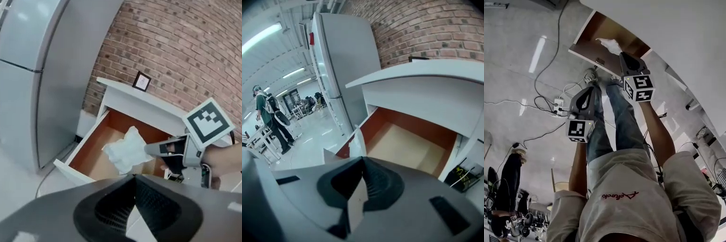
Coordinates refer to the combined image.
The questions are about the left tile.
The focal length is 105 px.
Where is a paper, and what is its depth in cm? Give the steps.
Location: (126, 149)
Edges: (112, 163), (144, 140)
Span in pixels = √((144 − 112)² + (163 − 140)²) = 39 px
Physical span ≈ 10.6 cm
Distance from the camera = focal length × physical span ÷ span in pixels = 105 × 10.6 ÷ 39 = 28.5 cm
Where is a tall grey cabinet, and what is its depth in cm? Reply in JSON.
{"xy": [53, 51], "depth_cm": 34.8}
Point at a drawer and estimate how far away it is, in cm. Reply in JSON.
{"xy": [96, 146], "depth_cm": 42.0}
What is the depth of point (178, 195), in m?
0.064
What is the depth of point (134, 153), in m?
0.269
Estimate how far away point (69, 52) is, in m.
0.452
